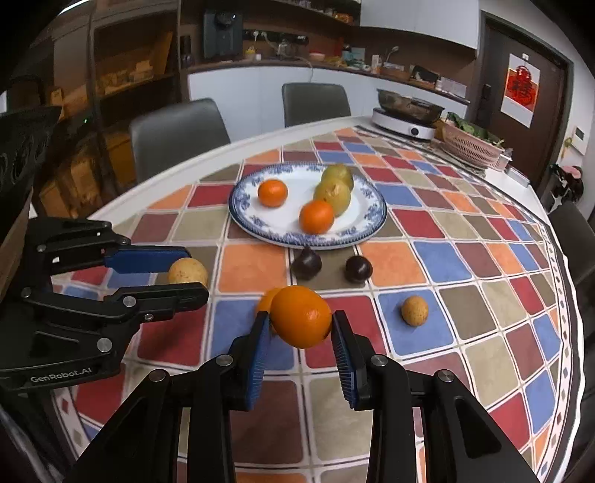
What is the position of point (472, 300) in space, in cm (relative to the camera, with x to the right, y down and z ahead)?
(19.7, 5.2, 20.7)

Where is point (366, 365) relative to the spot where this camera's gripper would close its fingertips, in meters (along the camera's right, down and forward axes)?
(0.022, 0.003, -0.055)

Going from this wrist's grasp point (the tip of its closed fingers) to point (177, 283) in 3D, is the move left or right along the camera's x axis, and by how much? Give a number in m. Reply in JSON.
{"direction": "left", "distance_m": 0.069}

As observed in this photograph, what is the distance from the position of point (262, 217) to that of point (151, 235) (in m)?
0.157

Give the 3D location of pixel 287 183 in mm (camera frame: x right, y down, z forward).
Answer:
(-21, -116, 352)

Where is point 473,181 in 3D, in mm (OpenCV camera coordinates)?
(467, -203, 466)

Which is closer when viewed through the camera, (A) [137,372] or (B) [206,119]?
(A) [137,372]

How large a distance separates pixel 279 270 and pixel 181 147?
0.751m

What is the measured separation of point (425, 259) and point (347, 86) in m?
1.699

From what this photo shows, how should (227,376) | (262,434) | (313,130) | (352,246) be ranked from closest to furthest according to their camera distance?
(227,376), (262,434), (352,246), (313,130)

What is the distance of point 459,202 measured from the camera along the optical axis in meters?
0.362

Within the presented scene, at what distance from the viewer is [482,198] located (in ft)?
1.300

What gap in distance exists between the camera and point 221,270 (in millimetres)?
228

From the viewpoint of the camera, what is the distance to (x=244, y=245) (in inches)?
10.02

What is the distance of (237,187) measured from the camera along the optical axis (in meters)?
0.319

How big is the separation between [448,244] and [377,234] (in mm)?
110

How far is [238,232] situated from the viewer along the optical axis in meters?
0.270

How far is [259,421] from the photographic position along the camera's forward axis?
13.1 cm

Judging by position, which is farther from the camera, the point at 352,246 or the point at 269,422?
the point at 352,246

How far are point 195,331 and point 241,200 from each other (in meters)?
0.187

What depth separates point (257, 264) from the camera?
0.236m

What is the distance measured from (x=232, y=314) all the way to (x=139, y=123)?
84.1 cm

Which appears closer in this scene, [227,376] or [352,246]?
[227,376]

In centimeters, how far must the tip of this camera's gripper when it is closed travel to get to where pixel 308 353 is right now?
6.0

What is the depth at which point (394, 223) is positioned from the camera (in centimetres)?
29.6

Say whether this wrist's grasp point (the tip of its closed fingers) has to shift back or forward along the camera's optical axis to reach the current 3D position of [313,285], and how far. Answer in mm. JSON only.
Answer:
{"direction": "forward", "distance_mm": 90}

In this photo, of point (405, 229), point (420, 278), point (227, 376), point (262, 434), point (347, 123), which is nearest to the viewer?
point (227, 376)
